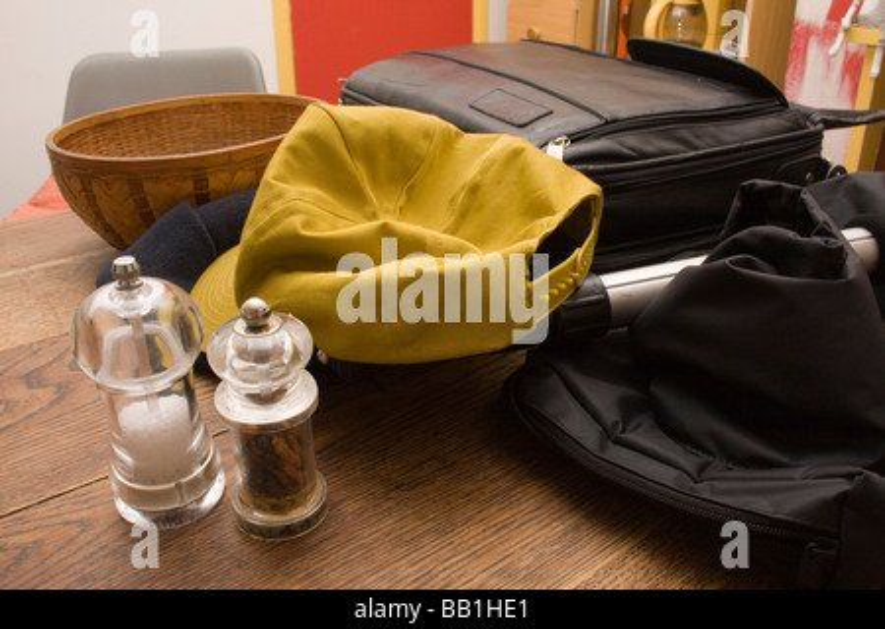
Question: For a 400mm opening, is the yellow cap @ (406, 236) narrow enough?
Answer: Yes.

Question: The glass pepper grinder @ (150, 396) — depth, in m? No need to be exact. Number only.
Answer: 0.58

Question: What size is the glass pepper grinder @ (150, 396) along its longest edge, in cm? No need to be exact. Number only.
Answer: 14

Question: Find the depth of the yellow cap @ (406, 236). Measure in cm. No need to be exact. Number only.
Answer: 64

